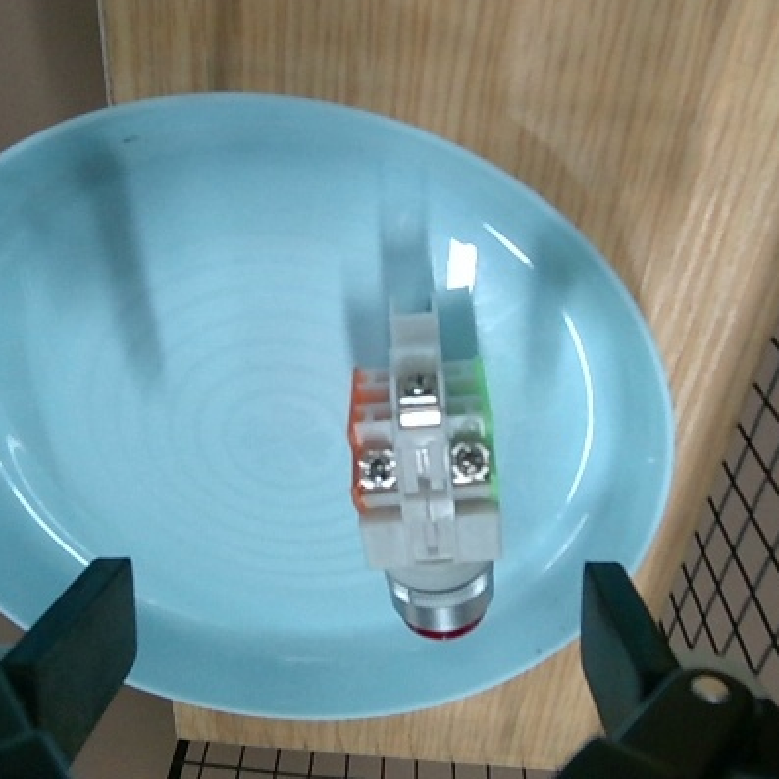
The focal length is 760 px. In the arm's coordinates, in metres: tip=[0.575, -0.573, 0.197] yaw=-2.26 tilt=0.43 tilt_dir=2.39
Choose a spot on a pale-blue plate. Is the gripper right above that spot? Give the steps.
Pale-blue plate: pixel (67, 424)
Where the gripper would land: (371, 468)
Gap right in the image ≈ -0.079 m
Gap up in the image ≈ 0.015 m
Image right, in the arm's axes = (cos(yaw), sin(yaw)) = (cos(-2.26), sin(-2.26)) = (-0.636, -0.772)
Image up, in the arm's axes = (-sin(yaw), cos(yaw)) = (0.772, -0.636)
Move = gap right * image right + gap up * image up = -0.079 * (-0.636, -0.772) + 0.015 * (0.772, -0.636) = (0.062, 0.051) m
Target = tip + move = (0.575, -0.573) + (0.062, 0.051) = (0.637, -0.522) m
Length of the move = sqrt(0.062^2 + 0.051^2) = 0.080 m
Lined up (within 0.02 m)? 0.080 >= 0.02, so no
